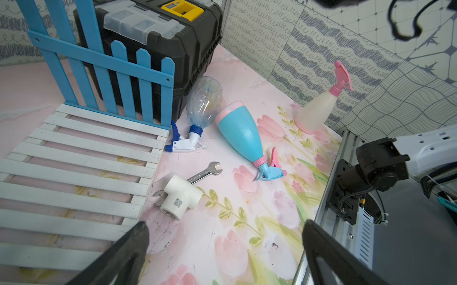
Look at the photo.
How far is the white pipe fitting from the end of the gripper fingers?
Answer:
191 mm
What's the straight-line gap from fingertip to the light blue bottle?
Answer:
280 mm
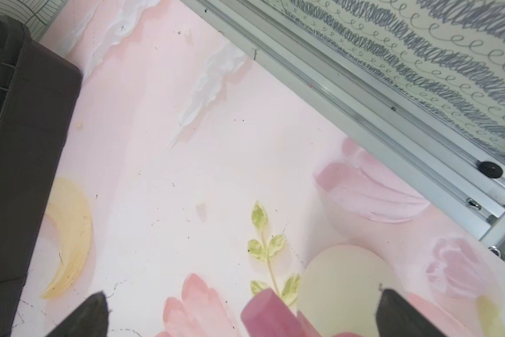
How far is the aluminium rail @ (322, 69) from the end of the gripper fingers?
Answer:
287 mm
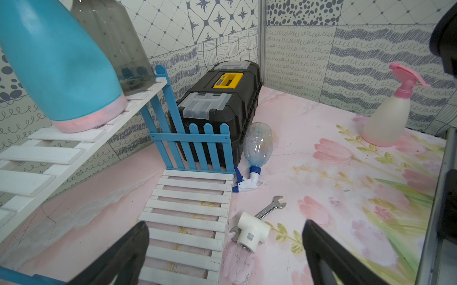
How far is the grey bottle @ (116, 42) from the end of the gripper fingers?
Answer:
263 mm
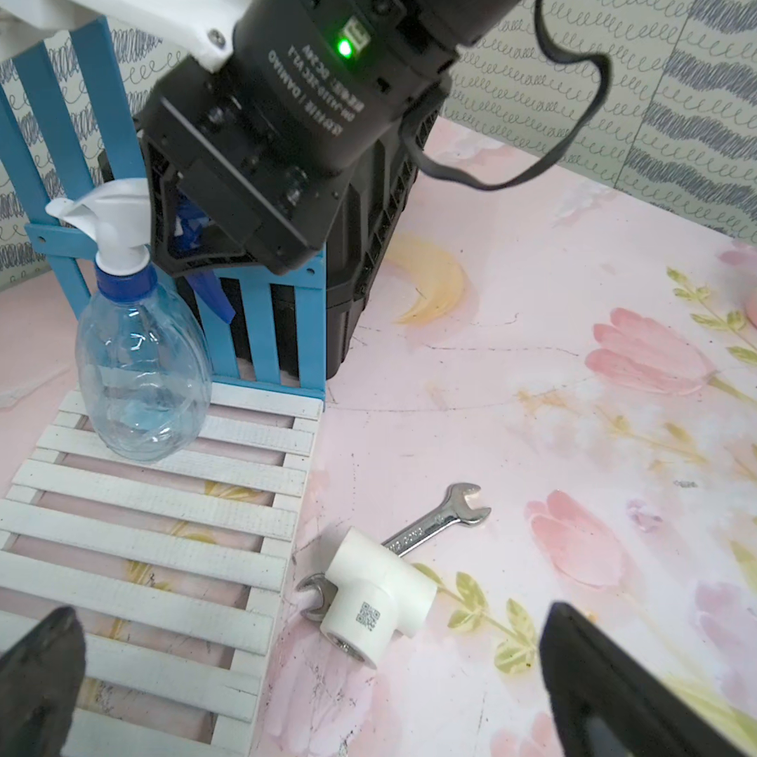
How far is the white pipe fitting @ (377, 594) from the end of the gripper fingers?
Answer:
196 mm
